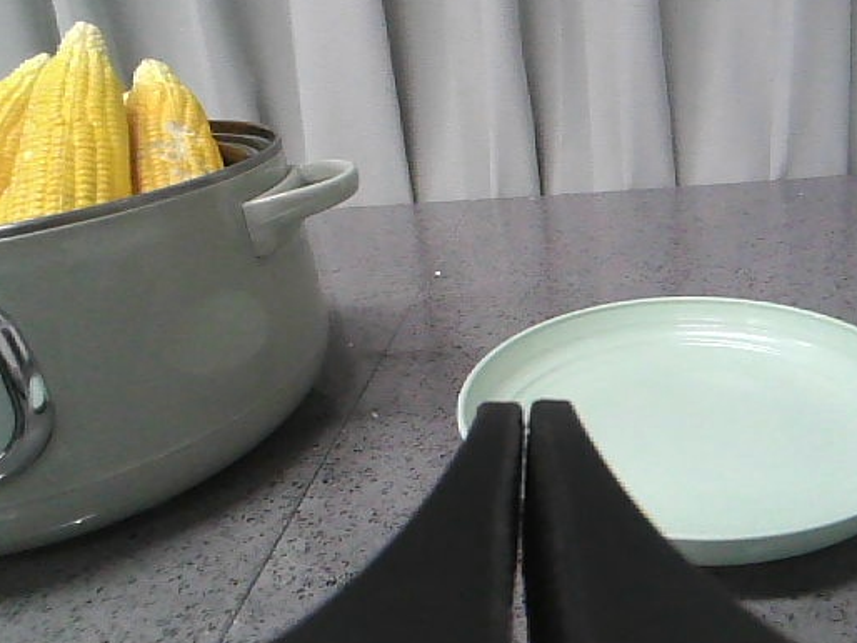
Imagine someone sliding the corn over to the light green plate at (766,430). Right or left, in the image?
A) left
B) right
B
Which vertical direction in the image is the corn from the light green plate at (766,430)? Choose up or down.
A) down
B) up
B
